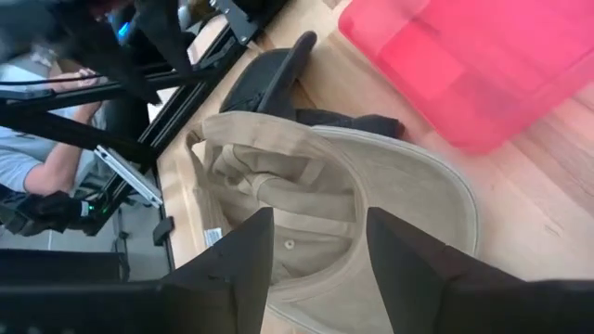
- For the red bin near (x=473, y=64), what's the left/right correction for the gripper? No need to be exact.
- Right by 15 centimetres.
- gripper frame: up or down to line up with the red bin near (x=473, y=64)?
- Up.
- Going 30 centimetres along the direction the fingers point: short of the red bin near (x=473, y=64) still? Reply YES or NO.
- NO.
